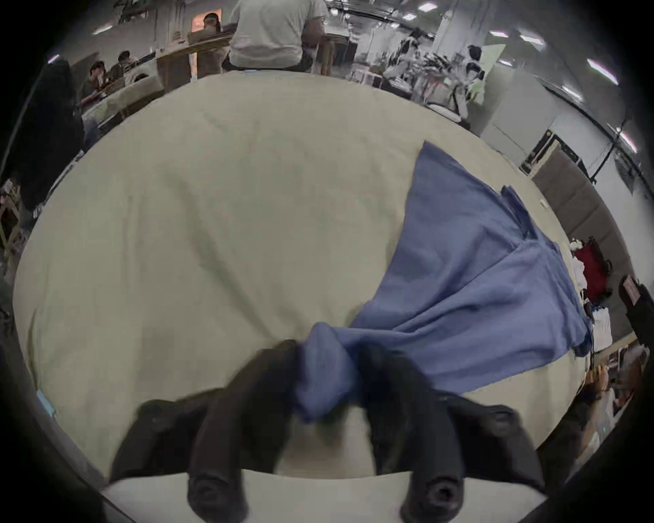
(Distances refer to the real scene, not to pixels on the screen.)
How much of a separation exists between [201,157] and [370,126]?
28.7cm

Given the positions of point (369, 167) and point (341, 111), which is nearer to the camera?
point (369, 167)

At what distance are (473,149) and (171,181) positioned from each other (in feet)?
2.429

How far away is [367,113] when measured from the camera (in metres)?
0.342

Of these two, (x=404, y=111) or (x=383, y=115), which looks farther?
(x=404, y=111)

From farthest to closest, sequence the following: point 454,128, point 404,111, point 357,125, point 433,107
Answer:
point 433,107
point 454,128
point 404,111
point 357,125

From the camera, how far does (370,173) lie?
211mm

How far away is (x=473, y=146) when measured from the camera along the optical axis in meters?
0.464

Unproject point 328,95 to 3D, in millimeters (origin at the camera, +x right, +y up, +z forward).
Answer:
(1, 429, 380)

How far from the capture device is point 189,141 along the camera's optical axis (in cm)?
19.6

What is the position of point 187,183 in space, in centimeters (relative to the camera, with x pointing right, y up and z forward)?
(-14.5, 8.2, 15.6)

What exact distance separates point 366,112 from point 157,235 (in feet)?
1.488

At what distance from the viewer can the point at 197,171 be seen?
167 millimetres

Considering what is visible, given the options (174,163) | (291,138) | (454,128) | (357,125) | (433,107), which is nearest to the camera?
(174,163)

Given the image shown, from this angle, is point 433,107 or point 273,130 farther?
point 433,107

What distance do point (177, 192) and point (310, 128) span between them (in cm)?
20.8

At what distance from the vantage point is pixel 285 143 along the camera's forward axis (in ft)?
0.705

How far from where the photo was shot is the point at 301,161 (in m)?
0.199

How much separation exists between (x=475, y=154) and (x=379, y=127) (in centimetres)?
35.9

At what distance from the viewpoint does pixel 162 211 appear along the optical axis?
13.5 cm

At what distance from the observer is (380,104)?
1.392 ft

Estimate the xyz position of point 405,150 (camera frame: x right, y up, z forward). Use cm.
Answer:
(13.1, 18.7, 27.3)

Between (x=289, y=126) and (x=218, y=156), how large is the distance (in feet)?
0.399
